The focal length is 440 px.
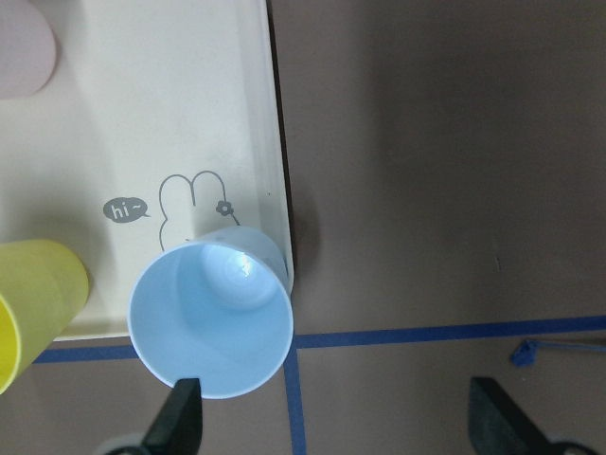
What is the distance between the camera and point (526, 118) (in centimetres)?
26.1

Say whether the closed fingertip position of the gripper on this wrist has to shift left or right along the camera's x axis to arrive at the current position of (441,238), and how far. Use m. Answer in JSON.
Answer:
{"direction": "right", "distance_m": 0.074}

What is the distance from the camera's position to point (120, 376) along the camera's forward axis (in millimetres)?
306

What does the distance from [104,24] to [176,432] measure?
23.8 cm

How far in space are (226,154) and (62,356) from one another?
7.26 inches

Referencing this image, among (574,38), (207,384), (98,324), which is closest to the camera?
(207,384)

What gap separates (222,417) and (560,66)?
315mm

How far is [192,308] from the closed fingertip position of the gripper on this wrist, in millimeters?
129

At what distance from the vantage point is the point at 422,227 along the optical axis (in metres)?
0.278

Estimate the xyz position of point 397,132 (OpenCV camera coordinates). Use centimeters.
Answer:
(5.5, -5.7, 26.5)

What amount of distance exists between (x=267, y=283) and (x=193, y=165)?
0.287ft

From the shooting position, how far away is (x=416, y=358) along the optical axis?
0.297m

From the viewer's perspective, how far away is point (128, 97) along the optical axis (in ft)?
0.867

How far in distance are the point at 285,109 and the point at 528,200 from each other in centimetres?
16.1

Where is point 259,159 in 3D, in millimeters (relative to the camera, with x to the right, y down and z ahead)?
(-29, -41, 270)

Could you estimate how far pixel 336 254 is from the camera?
0.283m

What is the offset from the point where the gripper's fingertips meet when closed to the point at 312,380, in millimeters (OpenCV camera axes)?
(-8, 48, 143)

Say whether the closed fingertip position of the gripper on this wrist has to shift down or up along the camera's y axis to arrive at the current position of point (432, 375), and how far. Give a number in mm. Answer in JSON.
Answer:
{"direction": "down", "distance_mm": 43}

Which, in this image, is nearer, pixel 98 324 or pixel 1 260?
pixel 1 260

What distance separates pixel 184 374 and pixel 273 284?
7.8cm

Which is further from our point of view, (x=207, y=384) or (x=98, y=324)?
(x=98, y=324)

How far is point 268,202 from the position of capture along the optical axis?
275 millimetres

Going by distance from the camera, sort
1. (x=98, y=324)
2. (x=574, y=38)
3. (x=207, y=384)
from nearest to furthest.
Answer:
(x=207, y=384) < (x=574, y=38) < (x=98, y=324)

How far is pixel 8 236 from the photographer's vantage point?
0.936ft

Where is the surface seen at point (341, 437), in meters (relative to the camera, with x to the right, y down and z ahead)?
(0.024, 0.150, 0.312)

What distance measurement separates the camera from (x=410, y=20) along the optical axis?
0.825 feet

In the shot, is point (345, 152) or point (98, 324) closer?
point (345, 152)
